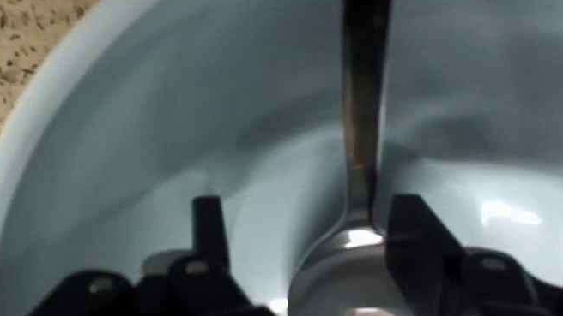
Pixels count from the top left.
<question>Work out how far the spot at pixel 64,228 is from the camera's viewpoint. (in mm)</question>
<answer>137</answer>
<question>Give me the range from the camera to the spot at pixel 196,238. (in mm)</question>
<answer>140</answer>
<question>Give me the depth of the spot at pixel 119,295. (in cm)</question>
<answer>11.1</answer>
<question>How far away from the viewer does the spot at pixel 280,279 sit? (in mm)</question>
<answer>196</answer>
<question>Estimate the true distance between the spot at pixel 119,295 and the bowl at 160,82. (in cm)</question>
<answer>5.0</answer>
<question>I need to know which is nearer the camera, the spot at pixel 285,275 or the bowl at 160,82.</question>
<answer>bowl at 160,82</answer>
